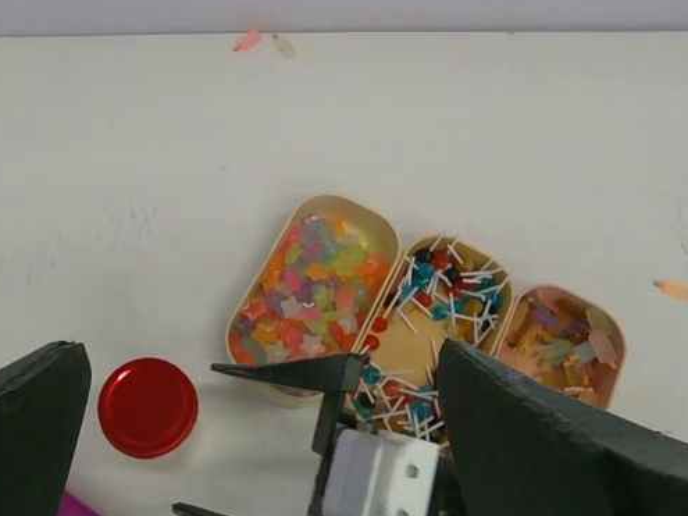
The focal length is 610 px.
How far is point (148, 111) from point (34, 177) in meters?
0.133

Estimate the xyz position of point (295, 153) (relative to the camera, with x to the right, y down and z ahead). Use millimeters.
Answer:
(-51, -106, 619)

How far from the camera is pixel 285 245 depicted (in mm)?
543

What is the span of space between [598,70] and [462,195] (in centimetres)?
25.4

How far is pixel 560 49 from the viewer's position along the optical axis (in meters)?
0.747

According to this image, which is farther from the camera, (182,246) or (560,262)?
(560,262)

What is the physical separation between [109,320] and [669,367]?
1.674 feet

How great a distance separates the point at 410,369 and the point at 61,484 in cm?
41.5

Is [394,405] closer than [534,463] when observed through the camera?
No

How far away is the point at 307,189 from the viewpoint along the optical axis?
0.602m

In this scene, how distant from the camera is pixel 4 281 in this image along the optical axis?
1.650 feet

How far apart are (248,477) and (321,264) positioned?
0.193m

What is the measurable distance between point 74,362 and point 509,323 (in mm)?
445

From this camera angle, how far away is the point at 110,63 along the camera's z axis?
62.7cm

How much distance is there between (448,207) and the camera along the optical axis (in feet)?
2.044

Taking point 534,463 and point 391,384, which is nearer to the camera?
point 534,463

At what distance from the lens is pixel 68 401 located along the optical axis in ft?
0.416

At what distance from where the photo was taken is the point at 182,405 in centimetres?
37.5

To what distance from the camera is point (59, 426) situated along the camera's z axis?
0.120 metres

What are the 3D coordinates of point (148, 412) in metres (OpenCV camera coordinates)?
(-0.124, 0.098, 0.367)

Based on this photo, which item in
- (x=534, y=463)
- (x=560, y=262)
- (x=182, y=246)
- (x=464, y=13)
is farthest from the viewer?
(x=464, y=13)

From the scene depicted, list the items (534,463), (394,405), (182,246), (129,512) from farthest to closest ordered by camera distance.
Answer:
1. (182,246)
2. (394,405)
3. (129,512)
4. (534,463)

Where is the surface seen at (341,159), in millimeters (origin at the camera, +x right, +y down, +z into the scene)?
(-5, -100, 625)
